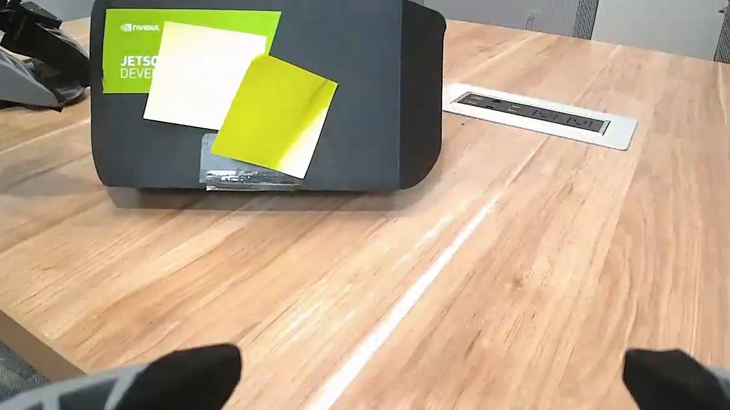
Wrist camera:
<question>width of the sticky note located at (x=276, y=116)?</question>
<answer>6.9 cm</answer>
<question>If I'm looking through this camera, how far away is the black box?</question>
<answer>45.1 cm</answer>
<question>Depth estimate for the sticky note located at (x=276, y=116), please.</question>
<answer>45.2 cm</answer>
